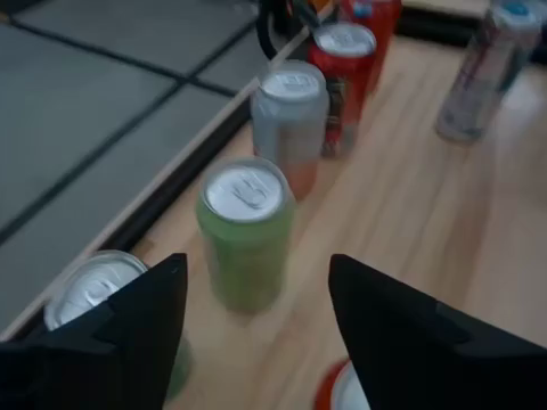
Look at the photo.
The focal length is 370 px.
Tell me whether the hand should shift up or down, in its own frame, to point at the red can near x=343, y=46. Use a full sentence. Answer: For pointing at the red can near x=343, y=46, the required vertical shift in the end effector's frame is up.
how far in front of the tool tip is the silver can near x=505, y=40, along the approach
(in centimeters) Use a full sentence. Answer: The approach-axis offset between the TCP and the silver can near x=505, y=40 is 26.5 cm.
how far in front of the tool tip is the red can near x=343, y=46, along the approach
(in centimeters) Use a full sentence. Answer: The approach-axis offset between the TCP and the red can near x=343, y=46 is 26.4 cm.
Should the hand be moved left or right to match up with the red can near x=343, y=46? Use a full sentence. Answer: To line up with the red can near x=343, y=46, the gripper must shift right.
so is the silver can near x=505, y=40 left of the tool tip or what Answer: No
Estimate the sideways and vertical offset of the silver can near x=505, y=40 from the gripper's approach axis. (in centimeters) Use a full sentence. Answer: In the gripper frame, pointing the fingers straight at the silver can near x=505, y=40 calls for a shift of 23.9 cm right and 8.6 cm up.
